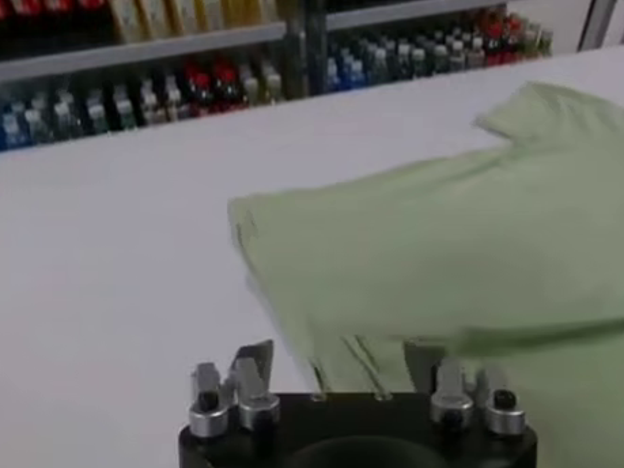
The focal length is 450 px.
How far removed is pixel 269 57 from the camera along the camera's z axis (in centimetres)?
147.9

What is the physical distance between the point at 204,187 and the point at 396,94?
327 millimetres

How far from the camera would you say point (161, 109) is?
50.31 inches

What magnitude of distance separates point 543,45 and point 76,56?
1485 millimetres

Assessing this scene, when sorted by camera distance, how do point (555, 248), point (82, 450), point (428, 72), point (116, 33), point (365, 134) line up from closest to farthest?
point (82, 450) → point (555, 248) → point (365, 134) → point (116, 33) → point (428, 72)

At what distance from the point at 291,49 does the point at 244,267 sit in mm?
1036

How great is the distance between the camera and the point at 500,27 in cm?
152.3

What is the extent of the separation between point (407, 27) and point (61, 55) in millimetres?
1112

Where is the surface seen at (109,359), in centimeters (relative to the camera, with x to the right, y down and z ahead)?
(-14.6, 9.1, 32.1)

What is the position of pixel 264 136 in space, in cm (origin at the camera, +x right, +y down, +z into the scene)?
(-6.0, -12.2, 57.0)

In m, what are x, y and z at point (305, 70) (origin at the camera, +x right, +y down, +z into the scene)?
(-0.019, -0.459, 1.268)

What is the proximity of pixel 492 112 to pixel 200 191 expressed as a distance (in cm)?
39.5

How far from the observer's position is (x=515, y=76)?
0.689 metres

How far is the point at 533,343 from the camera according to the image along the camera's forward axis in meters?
0.316

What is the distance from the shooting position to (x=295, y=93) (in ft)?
4.424

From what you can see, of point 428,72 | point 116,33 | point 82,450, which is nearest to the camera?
point 82,450

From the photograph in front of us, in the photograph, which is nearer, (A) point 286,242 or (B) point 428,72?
(A) point 286,242

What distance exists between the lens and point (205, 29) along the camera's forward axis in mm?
1210

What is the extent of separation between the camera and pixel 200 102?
129.6 centimetres

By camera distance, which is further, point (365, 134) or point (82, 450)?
point (365, 134)

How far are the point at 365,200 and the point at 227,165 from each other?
17.1cm

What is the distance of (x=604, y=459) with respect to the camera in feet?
0.828
